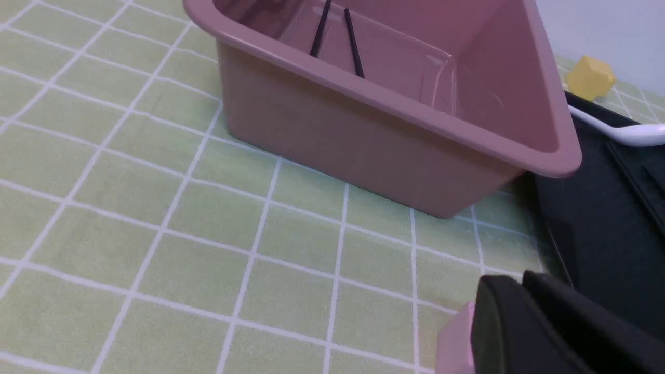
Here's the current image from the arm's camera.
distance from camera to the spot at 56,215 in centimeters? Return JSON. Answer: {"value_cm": 22.5}
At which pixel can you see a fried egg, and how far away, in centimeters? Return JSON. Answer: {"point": null, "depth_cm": null}
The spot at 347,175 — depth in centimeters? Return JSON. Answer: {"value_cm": 29.9}
